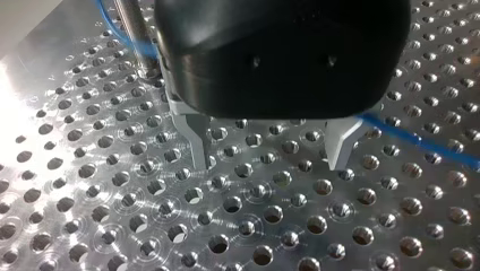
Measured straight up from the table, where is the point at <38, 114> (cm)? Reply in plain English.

It's 0.0 centimetres up.

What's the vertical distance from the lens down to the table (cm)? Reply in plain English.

The camera is at 15.0 centimetres.

